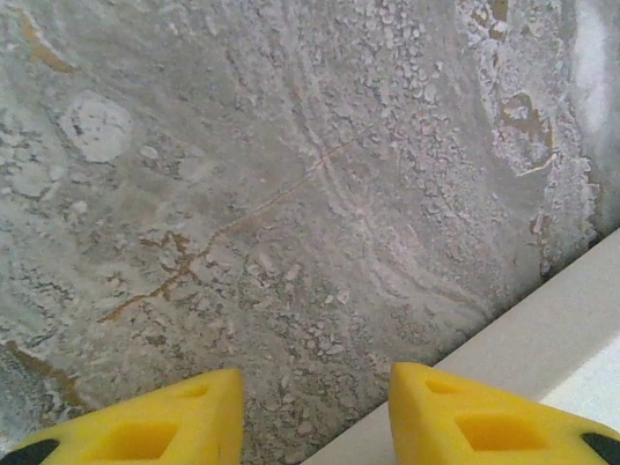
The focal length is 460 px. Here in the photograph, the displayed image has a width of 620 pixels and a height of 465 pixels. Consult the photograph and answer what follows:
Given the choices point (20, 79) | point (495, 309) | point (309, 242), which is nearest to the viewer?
point (20, 79)

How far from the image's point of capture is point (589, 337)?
0.100 m

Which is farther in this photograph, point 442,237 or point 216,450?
point 442,237

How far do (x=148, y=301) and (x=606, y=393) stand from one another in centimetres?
10.6

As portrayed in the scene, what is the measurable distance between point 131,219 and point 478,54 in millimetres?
80

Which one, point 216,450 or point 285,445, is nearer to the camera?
point 216,450

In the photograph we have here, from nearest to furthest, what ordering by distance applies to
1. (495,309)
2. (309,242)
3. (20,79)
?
(20,79) < (309,242) < (495,309)

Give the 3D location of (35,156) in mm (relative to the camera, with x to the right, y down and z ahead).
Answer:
(-43, -12, 71)

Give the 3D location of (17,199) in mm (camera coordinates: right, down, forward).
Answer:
(-46, -5, 71)

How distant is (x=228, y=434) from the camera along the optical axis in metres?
0.081

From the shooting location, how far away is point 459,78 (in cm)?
9.8

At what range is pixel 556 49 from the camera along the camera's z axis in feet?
0.349

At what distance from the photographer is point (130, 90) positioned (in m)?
0.074

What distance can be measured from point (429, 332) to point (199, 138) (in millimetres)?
72

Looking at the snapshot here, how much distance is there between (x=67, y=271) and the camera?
0.077m

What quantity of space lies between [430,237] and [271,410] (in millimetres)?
53

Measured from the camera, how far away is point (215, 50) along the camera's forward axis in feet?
0.253

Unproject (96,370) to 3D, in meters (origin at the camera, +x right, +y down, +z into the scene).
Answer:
(-0.039, 0.025, 0.083)

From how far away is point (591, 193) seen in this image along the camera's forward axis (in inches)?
4.88

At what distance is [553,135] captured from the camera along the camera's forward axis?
0.113 meters

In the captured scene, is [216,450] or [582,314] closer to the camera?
[216,450]

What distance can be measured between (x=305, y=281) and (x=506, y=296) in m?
0.059

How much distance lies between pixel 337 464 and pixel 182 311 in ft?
0.162
